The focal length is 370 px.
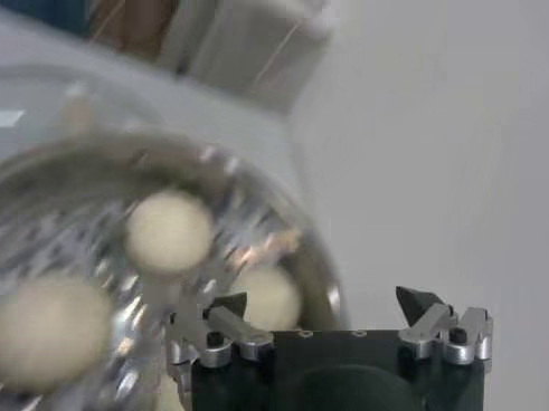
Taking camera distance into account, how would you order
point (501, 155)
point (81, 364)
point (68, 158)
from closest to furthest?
1. point (81, 364)
2. point (68, 158)
3. point (501, 155)

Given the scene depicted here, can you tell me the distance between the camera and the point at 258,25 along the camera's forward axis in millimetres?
1082

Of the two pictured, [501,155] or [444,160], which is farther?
[444,160]

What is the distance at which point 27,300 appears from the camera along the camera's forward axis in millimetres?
246

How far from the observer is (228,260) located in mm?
379

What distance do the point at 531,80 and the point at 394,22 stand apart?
0.944 feet

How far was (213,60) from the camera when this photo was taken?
134.6 cm

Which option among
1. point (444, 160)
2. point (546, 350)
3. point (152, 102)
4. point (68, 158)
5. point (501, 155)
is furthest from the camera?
point (152, 102)

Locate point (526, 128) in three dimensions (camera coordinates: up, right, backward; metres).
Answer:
(0.091, 0.297, -0.409)

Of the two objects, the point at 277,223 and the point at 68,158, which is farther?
the point at 277,223

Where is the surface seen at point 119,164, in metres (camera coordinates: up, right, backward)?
(0.036, -0.136, -0.337)

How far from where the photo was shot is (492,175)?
436 mm

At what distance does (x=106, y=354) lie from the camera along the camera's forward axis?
28.5cm

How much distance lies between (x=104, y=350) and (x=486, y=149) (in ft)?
1.524

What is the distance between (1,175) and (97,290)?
9.9 cm

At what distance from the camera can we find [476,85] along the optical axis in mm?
473

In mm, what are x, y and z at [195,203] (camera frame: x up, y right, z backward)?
(1, -75, -362)

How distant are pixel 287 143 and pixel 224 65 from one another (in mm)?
582

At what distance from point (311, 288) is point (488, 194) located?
25.9cm

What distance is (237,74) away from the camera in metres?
1.150

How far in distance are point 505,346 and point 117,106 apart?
65.9cm

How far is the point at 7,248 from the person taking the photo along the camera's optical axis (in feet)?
0.962

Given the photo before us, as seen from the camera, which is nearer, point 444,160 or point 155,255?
point 155,255
